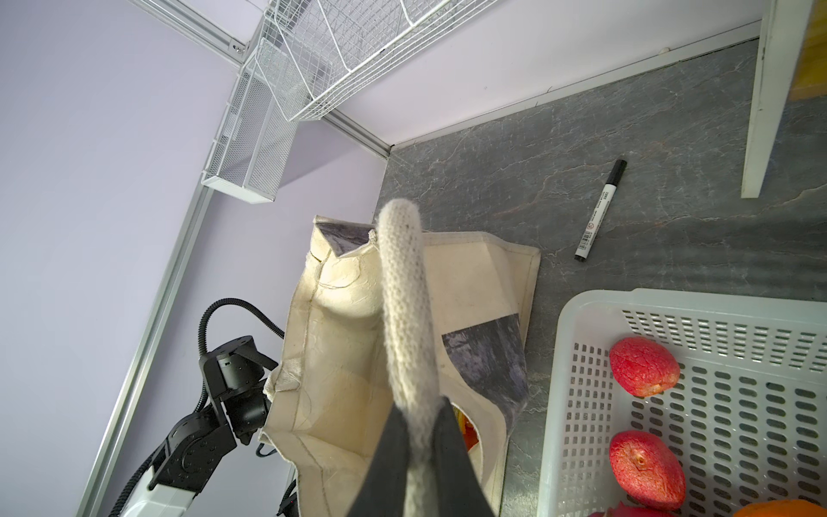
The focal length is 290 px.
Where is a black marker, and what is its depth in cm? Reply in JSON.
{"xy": [592, 227], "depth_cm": 38.8}
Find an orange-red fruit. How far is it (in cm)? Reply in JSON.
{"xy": [647, 469], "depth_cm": 25.8}
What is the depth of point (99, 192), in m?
0.518
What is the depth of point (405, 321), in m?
0.088
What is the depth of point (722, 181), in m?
0.316
